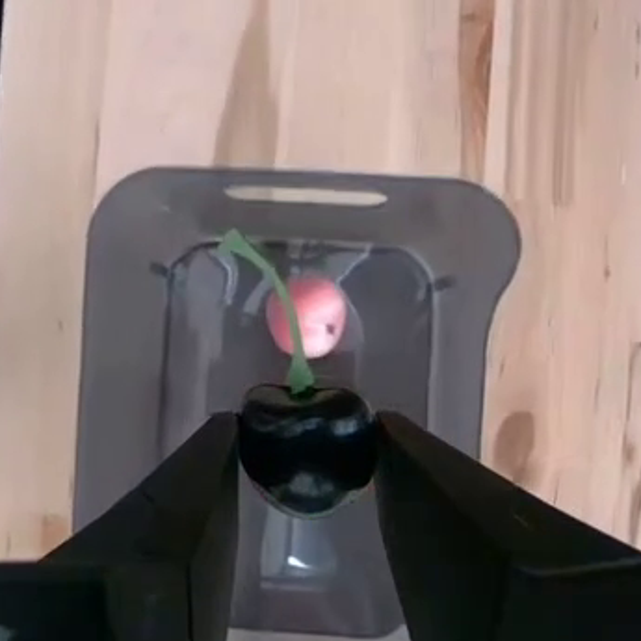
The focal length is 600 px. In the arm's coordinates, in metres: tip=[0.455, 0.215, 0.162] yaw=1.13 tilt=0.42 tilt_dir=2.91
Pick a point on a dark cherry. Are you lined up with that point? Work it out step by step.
Dark cherry: pixel (309, 430)
Where the gripper would land: (315, 437)
Error right in the picture ≈ -0.001 m
Error up in the picture ≈ 0.002 m
Picture right, in the arm's axes = (cos(yaw), sin(yaw)) = (cos(1.13), sin(1.13)) = (0.427, 0.904)
Picture up, in the arm's axes = (-sin(yaw), cos(yaw)) = (-0.904, 0.427)
Move = error right × picture right + error up × picture up = -0.001 × (0.427, 0.904) + 0.002 × (-0.904, 0.427) = (-0.002, 0.000) m
Goal = tip + move = (0.455, 0.215) + (-0.002, 0.000) = (0.453, 0.215) m
Length of the move = √((-0.002)² + 0.000²) = 0.002 m
Lined up (within 0.02 m)? 0.002 < 0.02, so yes
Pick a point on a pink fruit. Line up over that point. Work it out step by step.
Pink fruit: pixel (322, 305)
Where the gripper would land: (315, 437)
Error right in the picture ≈ 0.003 m
Error up in the picture ≈ 0.037 m
Picture right, in the arm's axes = (cos(yaw), sin(yaw)) = (cos(1.13), sin(1.13)) = (0.427, 0.904)
Picture up, in the arm's axes = (-sin(yaw), cos(yaw)) = (-0.904, 0.427)
Move = error right × picture right + error up × picture up = 0.003 × (0.427, 0.904) + 0.037 × (-0.904, 0.427) = (-0.032, 0.019) m
Goal = tip + move = (0.455, 0.215) + (-0.032, 0.019) = (0.423, 0.234) m
Length of the move = √((-0.032)² + 0.019²) = 0.037 m
Lined up before the move (within 0.02 m)? 0.037 ≥ 0.02, so no
